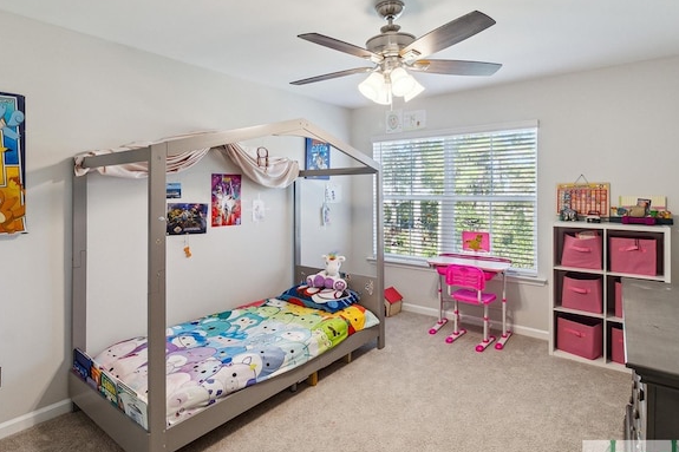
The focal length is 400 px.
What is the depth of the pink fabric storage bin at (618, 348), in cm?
321.9
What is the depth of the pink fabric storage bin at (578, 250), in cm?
332.6
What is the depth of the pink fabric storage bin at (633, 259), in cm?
309.8
